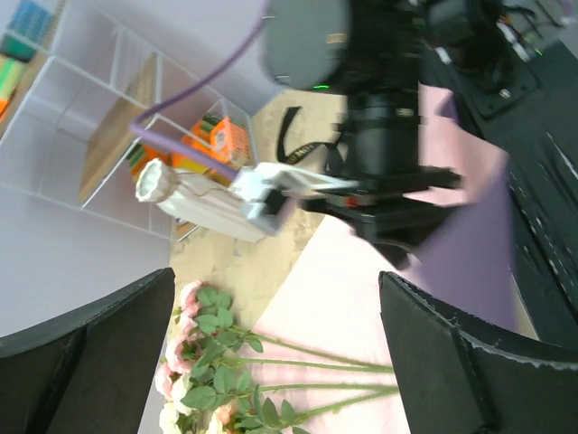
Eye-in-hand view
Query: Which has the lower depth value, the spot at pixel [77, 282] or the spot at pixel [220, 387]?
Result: The spot at pixel [220, 387].
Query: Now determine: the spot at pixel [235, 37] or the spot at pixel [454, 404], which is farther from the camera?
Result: The spot at pixel [235, 37].
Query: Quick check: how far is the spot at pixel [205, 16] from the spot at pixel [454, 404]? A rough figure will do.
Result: Approximately 30 inches.
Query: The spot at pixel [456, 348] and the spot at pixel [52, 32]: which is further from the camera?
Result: The spot at pixel [52, 32].
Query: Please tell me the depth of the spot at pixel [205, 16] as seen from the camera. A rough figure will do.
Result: Approximately 27 inches.
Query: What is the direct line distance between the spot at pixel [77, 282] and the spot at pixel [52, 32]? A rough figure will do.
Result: Approximately 18 inches.
